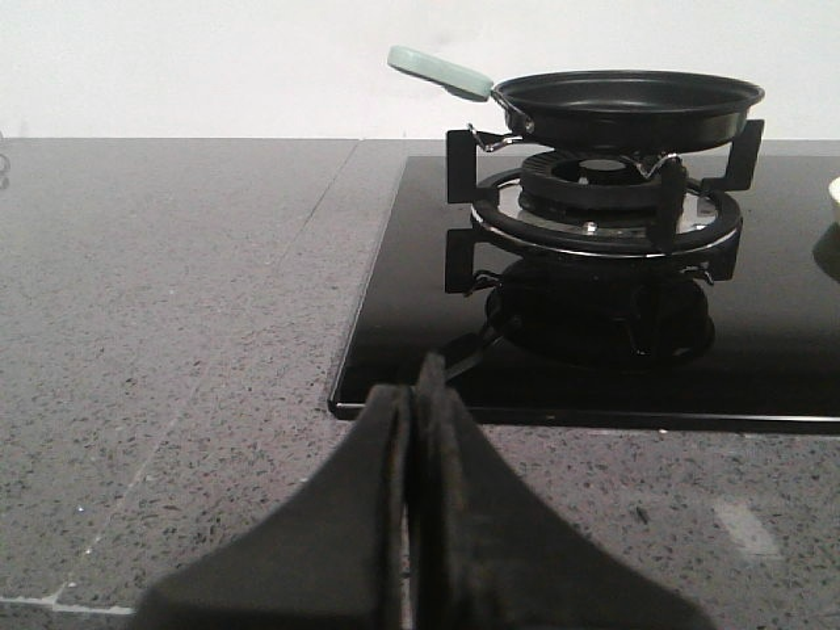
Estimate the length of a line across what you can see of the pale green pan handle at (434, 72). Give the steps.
Physical size ≈ 6.2 cm
Opposite edges: (389, 56), (490, 92)
Apparent size = √((490 - 389)² + (92 - 56)²) = 107 px
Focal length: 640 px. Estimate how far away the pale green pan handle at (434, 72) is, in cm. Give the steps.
Depth = focal length × physical size / apparent size = 640 × 6.2 / 107 = 37.1 cm
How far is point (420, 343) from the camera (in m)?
0.30
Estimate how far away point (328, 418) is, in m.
0.25
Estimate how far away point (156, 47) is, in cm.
68.8
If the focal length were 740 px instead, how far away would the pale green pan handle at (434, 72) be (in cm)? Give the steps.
Depth = focal length × physical size / apparent size = 740 × 6.2 / 107 = 42.9 cm
